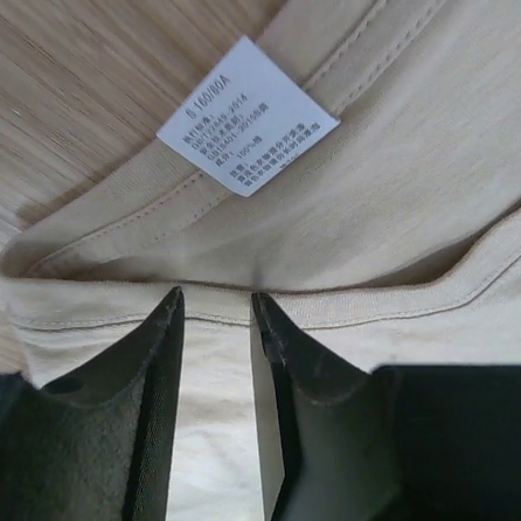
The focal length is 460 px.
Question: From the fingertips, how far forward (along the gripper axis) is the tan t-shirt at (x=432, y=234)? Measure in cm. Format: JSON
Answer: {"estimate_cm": 1.0}

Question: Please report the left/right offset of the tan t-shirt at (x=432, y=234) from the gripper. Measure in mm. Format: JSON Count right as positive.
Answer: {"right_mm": 66}

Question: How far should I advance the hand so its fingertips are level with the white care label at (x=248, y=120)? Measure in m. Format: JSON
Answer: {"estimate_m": 0.014}

